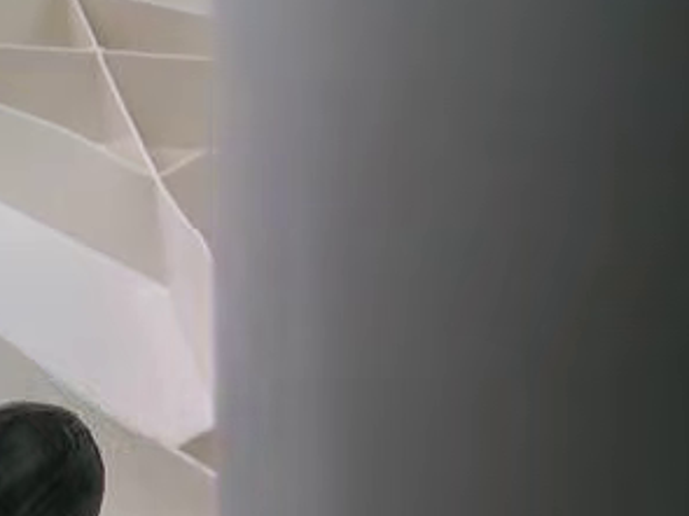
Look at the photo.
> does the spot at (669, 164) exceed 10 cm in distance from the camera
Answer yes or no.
no
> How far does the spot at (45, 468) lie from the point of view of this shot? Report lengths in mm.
79 mm
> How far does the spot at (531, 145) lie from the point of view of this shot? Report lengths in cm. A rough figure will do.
6 cm
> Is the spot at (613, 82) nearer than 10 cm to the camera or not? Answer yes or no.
yes
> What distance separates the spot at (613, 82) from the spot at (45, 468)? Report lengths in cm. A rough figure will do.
5 cm
